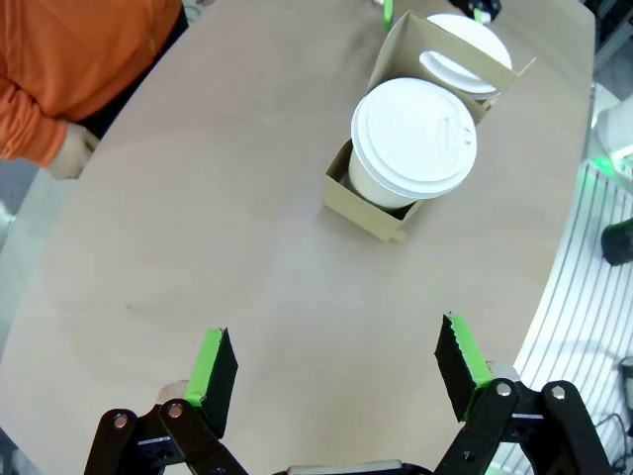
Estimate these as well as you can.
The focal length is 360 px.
Can you tell how far pixel 502,360 is from the camera? No need to be exact. approx. 37 cm
At what distance from the camera does pixel 538,289 appear? No need to be exact. approx. 38 cm
Distance of pixel 272,167 from the lens? No need to be exact. approx. 42 cm
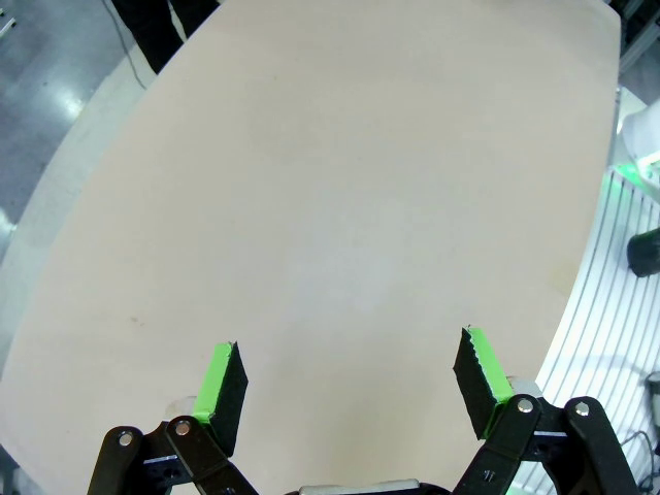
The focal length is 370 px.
Can you tell how far pixel 130,97 is from the camera? No need to be exact. approx. 150 cm
At what distance from the camera does pixel 466,450 appear? No need to be exact. approx. 35 cm
Distance of pixel 324,312 from the lens? No need to be exact. approx. 39 cm
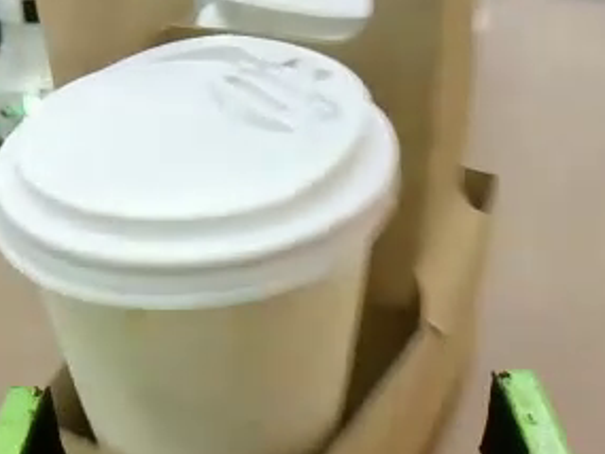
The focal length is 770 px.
Can you tell how far pixel 115,346 is from the camera? No need to be exact. approx. 16 cm
At what distance from the camera does pixel 113,94 appear? No need to be exact. approx. 17 cm
Distance of pixel 39,47 from the lens? No need to be exact. approx. 68 cm
